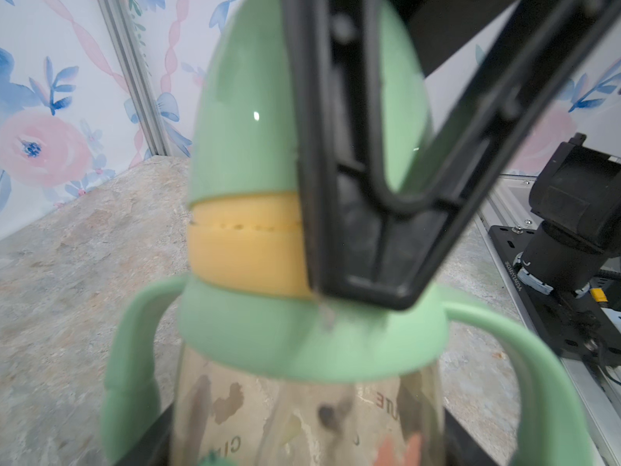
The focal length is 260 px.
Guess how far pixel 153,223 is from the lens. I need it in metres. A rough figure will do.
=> Around 0.42 metres.
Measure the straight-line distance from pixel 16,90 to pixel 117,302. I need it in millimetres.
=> The distance is about 407 millimetres.
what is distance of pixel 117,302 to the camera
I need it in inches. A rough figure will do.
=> 12 inches, roughly.
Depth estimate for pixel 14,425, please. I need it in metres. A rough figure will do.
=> That's 0.20 metres.
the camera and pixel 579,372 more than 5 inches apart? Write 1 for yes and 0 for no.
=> 1
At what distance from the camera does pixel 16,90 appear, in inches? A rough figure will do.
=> It's about 16 inches away.
